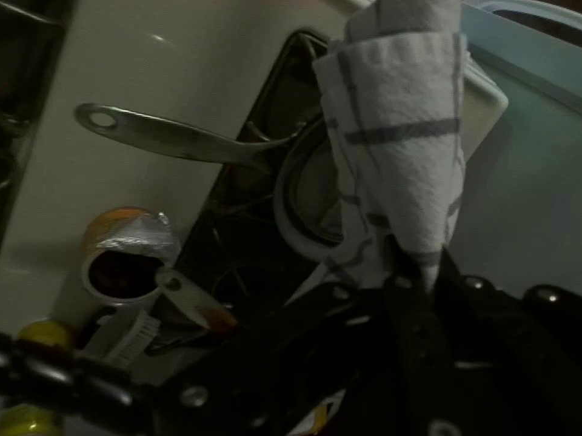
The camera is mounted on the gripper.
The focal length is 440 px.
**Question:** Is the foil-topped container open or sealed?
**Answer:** Open, with the foil peeled back

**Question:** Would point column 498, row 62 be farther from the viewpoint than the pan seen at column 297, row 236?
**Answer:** Yes.

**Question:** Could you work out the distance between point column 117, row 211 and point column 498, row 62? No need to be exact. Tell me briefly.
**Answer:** Best guess: 0.54 m.

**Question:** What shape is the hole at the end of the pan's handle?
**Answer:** Oval

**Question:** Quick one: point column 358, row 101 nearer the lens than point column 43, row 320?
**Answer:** Yes.

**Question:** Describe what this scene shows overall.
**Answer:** A dim view looks down on a white stove with dark burner grates, where a metal pan with a long handle sits. A white cloth with dark stripes hangs in front of the black gripper. An opened container with peeled-back foil and some other small items lie nearby on the white surface.

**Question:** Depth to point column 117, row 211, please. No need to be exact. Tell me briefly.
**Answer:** About 0.48 m.

